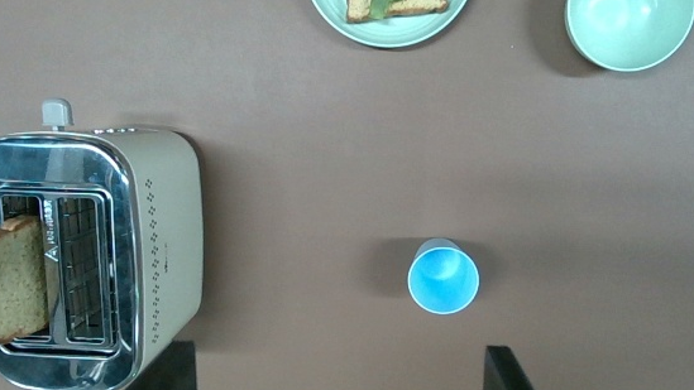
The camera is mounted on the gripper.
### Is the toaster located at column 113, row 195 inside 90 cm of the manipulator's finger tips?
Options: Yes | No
Yes

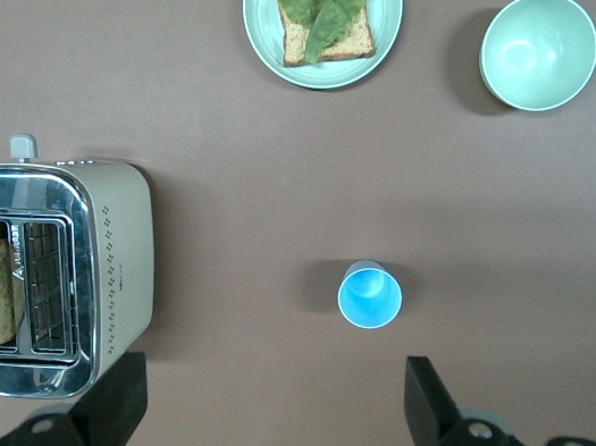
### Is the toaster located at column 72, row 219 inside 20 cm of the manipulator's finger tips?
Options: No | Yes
No

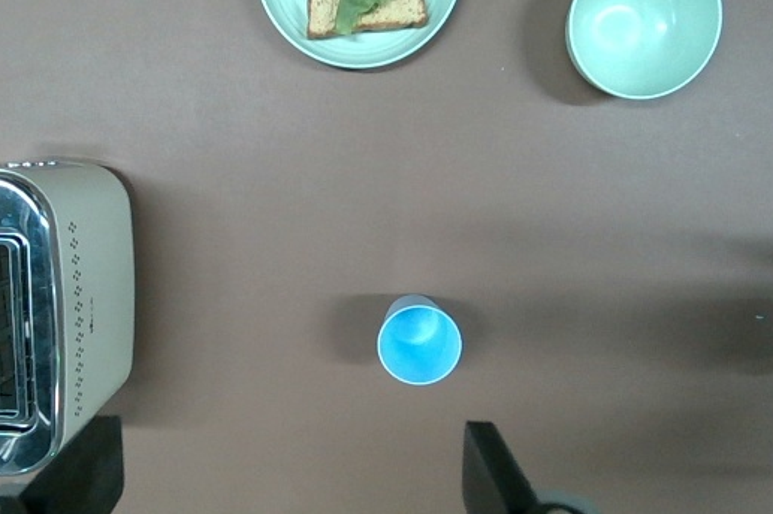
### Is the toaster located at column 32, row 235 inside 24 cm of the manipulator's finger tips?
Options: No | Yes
No

